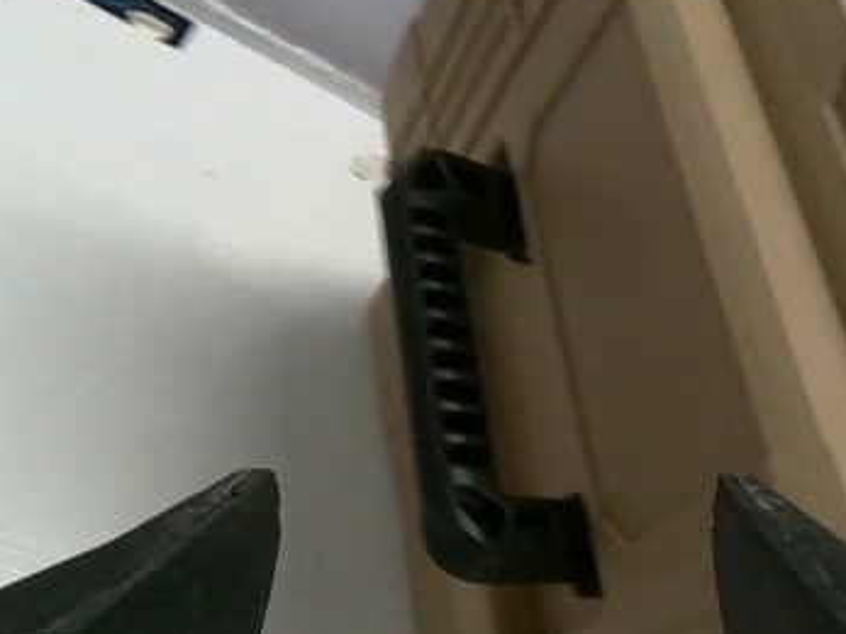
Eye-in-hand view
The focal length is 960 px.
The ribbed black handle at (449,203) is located 6.9in from the end effector's fingertips.
